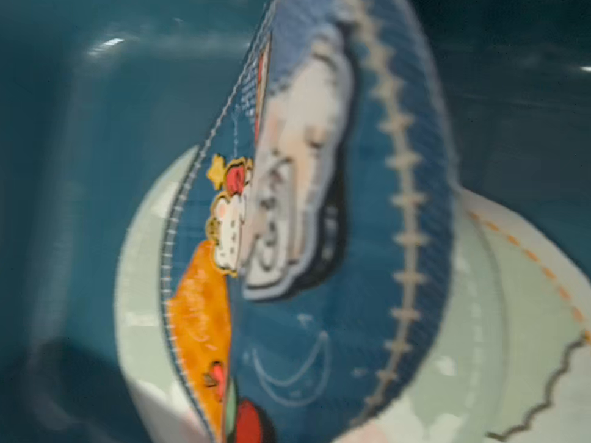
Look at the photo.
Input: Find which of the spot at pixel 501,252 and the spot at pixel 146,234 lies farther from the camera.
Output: The spot at pixel 146,234
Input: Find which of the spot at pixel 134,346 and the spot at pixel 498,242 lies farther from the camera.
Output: The spot at pixel 134,346
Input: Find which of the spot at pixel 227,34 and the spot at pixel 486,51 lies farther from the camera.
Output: The spot at pixel 227,34
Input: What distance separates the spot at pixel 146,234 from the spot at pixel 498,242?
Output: Approx. 15.6 cm
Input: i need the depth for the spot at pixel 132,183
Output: Approx. 21.1 cm
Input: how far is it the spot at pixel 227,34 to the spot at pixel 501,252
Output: Approx. 14.7 cm
